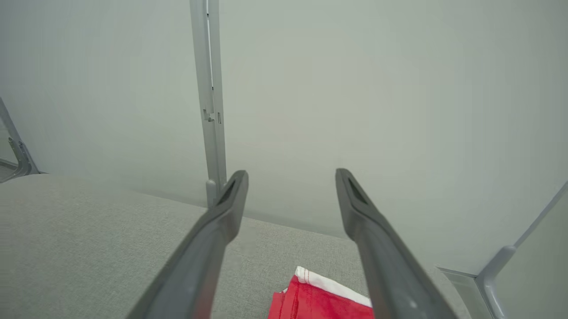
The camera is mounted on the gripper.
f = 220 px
Question: please estimate depth for the spot at pixel column 290, row 262
Measure in centimetres. No need to be exact.
Answer: about 39 cm

Question: I'd like the distance from the camera to the spot at pixel column 405, row 67. Measure in centimetres. No need to be exact.
Answer: about 51 cm

Question: The spot at pixel column 322, row 242 to the spot at pixel column 290, row 262, how far? Measure in centimetres. No need to be exact.
Answer: about 9 cm

Question: Report the depth value at the spot at pixel column 290, row 142. Measure in centimetres. No need to be exact.
Answer: about 66 cm

Question: Tell me how far into the scene the spot at pixel column 66, row 31 sits, measured from the camera. Measure in centimetres. No need to be exact.
Answer: about 64 cm

Question: In this image, which is closer: the spot at pixel column 122, row 174 or the spot at pixel column 193, row 35?
Answer: the spot at pixel column 193, row 35

Question: What is the depth value of the spot at pixel column 322, row 242? Measure in centimetres. No need to be exact.
Answer: about 45 cm

Question: how far is it the spot at pixel column 193, row 35 to the spot at pixel column 122, row 174
Measure in centimetres. No need to be exact.
Answer: about 64 cm

